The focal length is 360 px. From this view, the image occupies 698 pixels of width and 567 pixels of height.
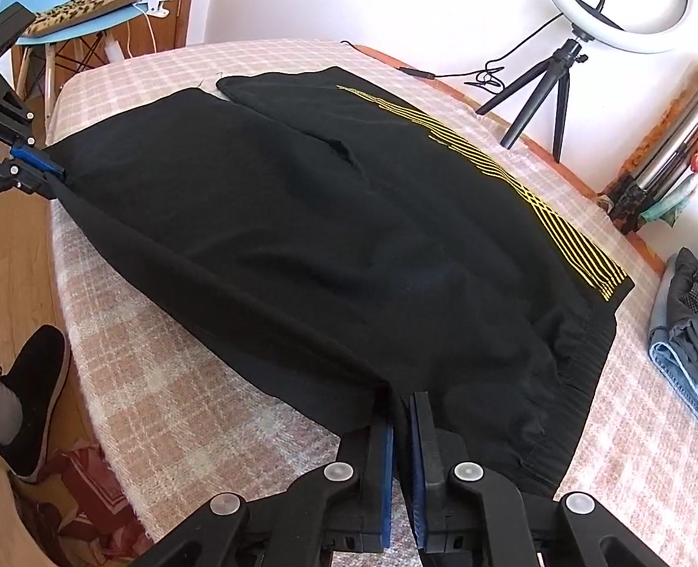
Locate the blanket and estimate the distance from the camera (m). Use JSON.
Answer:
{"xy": [657, 457], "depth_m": 0.183}

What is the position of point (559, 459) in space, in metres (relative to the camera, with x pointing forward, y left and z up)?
(0.148, -0.106, -0.090)

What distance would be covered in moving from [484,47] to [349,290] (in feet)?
1.917

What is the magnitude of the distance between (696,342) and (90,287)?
0.466 m

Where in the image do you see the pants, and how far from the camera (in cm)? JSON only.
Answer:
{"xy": [332, 226], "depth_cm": 22.4}

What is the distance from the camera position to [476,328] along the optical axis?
18.8cm

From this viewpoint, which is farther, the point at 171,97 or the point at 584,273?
the point at 171,97

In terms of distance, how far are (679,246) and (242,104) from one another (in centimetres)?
62.4

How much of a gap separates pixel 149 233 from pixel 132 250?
0.173ft

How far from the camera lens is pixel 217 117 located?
0.983 ft

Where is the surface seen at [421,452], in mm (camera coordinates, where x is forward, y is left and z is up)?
(83, -17, -42)

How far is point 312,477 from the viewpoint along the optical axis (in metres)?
0.074

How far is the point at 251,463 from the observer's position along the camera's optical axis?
5.67 inches

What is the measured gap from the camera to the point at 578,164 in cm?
48.3

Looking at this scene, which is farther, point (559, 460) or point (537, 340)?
point (537, 340)

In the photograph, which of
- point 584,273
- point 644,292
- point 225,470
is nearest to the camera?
point 225,470

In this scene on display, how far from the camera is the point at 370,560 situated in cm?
12.4

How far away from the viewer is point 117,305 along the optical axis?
6.94 inches

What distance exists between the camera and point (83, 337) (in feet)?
0.522
